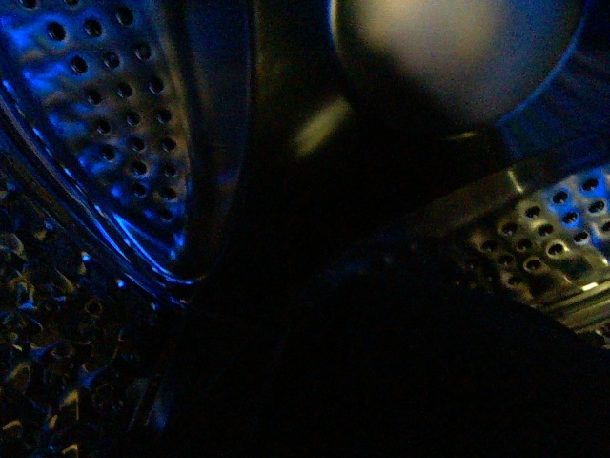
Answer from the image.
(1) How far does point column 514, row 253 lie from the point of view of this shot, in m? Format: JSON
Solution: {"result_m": 0.268}
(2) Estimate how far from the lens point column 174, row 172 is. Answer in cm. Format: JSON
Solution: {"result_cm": 24.4}
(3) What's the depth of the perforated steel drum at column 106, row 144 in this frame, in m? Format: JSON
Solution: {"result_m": 0.230}
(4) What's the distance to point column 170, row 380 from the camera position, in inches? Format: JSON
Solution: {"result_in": 9.5}
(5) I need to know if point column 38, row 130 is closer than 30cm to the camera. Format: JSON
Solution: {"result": true}
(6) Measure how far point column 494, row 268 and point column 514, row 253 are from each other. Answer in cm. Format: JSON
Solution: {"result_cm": 1.7}
